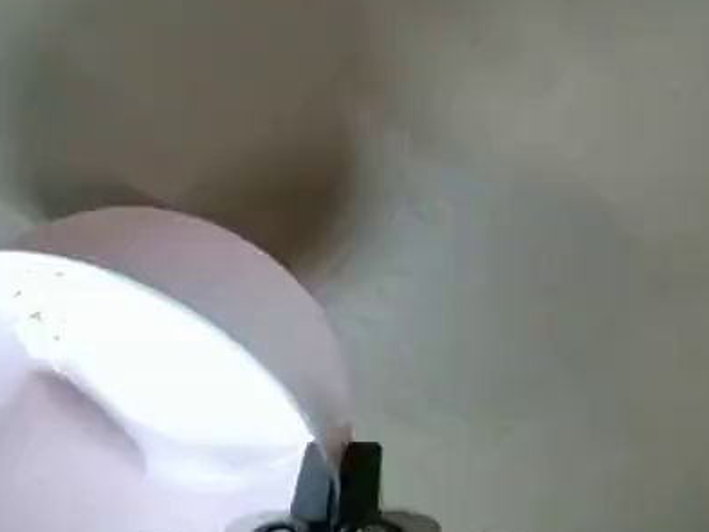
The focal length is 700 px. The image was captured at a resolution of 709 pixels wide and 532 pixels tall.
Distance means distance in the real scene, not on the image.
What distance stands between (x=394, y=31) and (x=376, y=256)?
0.240 ft

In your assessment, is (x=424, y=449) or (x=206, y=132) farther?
(x=424, y=449)

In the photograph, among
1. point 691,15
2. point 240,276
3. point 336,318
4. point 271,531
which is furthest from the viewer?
point 336,318

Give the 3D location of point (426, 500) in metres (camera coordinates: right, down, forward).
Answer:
(0.031, 0.099, 0.300)

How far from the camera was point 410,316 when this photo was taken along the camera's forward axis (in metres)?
0.238

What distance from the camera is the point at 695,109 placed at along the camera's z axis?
187 mm

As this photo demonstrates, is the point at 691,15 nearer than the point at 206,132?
Yes

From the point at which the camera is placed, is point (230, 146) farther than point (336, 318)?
No

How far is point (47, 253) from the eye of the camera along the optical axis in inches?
5.14

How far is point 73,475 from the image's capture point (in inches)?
7.92

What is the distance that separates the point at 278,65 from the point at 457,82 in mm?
48

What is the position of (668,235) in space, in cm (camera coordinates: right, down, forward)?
(9.8, -1.0, 21.3)

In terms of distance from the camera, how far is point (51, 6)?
0.178 metres

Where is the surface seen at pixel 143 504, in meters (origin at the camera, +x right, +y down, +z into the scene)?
(-0.061, 0.068, 0.207)

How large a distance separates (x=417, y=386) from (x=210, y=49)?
0.140 meters

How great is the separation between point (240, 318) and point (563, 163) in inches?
4.35

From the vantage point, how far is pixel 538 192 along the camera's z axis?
0.674 feet

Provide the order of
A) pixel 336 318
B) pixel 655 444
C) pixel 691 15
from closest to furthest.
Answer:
pixel 691 15 < pixel 336 318 < pixel 655 444

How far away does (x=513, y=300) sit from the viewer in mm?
231

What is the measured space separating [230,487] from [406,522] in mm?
104

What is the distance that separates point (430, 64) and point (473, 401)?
133mm

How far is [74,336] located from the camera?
0.195m

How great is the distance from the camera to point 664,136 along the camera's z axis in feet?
0.631
